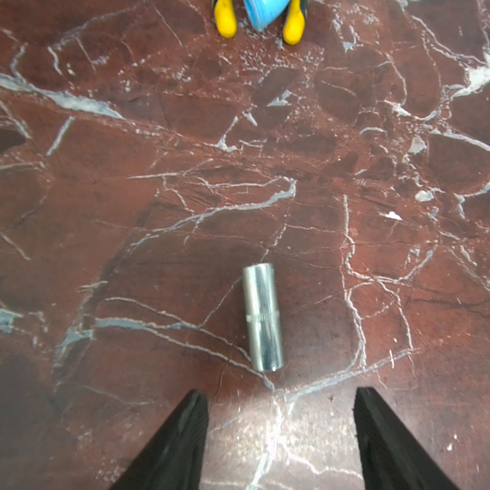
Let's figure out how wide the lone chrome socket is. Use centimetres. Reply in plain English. 1.6 centimeters wide.
